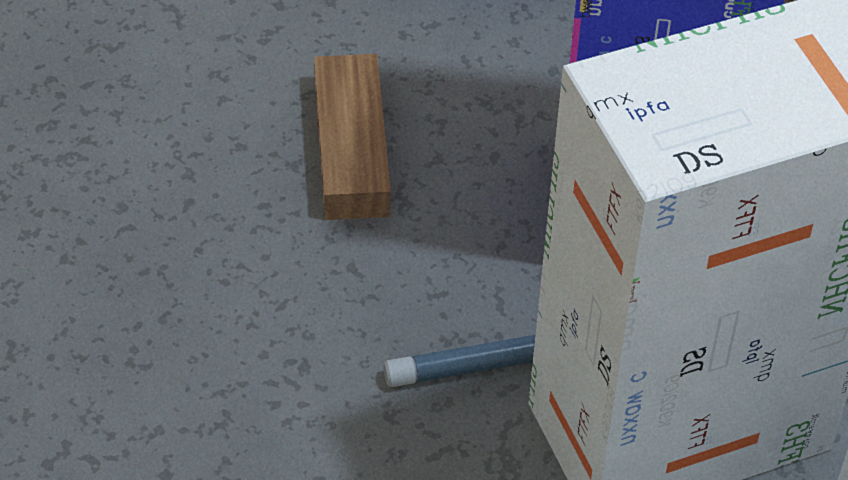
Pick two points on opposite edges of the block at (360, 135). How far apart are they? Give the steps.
Real span ≈ 2.6 cm
Endpoints: (319, 138), (384, 134)
Span in the image = sqrt((384 - 319)^2 + (138 - 134)^2) = 65 px
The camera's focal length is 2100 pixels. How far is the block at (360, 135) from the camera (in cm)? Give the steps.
Depth = focal length * real span / span in the image = 2100 * 2.6 / 65 = 84.0 cm
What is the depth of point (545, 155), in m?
0.861
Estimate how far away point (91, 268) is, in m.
0.819
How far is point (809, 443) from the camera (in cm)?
76.1
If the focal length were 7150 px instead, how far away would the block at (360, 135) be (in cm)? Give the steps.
Depth = focal length * real span / span in the image = 7150 * 2.6 / 65 = 286.0 cm
